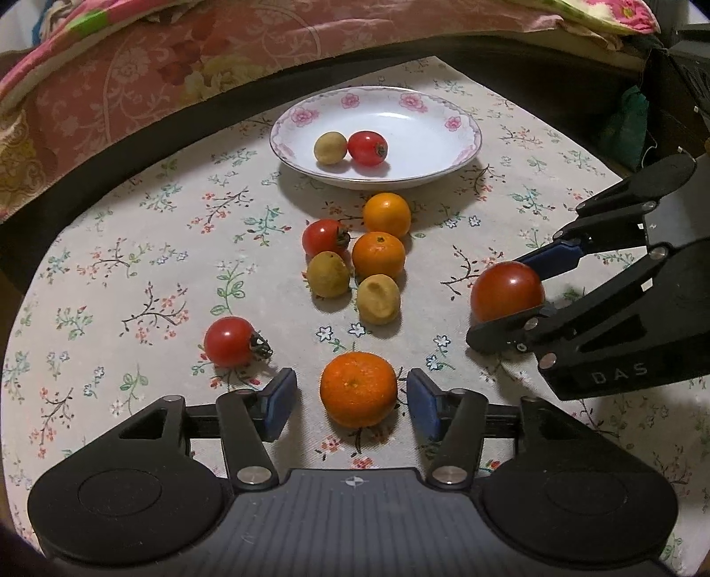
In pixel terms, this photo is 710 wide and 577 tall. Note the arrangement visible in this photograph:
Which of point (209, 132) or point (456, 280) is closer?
point (456, 280)

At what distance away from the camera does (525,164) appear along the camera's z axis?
0.274 metres

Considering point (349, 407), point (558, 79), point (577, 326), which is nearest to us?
point (577, 326)

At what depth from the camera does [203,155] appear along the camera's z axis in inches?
11.79

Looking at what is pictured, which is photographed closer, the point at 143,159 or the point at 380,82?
the point at 143,159

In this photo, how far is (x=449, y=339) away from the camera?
18.0 cm

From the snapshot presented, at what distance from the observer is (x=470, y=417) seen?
88mm

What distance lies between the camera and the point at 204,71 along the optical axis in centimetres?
25.5

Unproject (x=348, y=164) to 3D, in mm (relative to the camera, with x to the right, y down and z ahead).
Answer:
(-4, -114, 263)

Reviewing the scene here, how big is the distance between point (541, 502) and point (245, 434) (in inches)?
2.69

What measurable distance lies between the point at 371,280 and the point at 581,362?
11.4cm

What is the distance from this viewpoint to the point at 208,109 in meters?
0.288

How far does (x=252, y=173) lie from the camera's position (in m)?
0.276

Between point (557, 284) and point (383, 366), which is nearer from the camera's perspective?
point (383, 366)

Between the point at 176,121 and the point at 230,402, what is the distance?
32.3 cm

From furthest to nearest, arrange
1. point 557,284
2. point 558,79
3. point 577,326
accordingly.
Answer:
1. point 558,79
2. point 557,284
3. point 577,326

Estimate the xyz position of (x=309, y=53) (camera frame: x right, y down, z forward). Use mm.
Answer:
(-49, -274, 291)

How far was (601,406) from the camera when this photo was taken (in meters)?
0.147

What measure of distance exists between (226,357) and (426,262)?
0.443 feet

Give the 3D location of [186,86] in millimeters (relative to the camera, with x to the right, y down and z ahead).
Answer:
(-171, -218, 255)

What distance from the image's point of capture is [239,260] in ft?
0.719

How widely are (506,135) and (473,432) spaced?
0.340 meters

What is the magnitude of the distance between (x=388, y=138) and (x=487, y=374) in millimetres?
233
